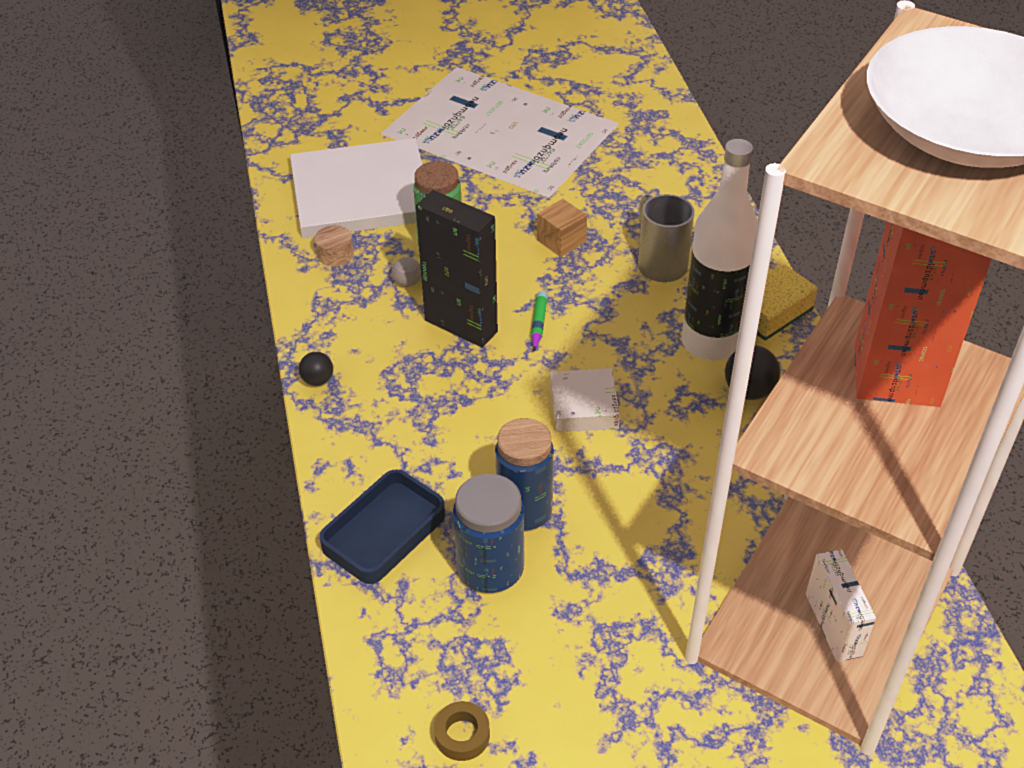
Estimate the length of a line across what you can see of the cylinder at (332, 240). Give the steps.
Physical size ~ 5.7 cm
Opposite edges: (331, 225), (336, 265)
Apparent size = sqrt((336 - 331)**2 + (265 - 225)**2) = 40 px
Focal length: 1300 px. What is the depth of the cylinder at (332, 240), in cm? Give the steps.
Distance = focal length * physical size / apparent size = 1300 * 5.7 / 40 = 185.2 cm
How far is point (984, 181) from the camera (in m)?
0.879
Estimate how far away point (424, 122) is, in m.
1.994
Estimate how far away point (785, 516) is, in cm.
146.0
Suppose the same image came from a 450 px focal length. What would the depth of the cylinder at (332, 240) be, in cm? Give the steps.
Distance = focal length * physical size / apparent size = 450 * 5.7 / 40 = 64.1 cm
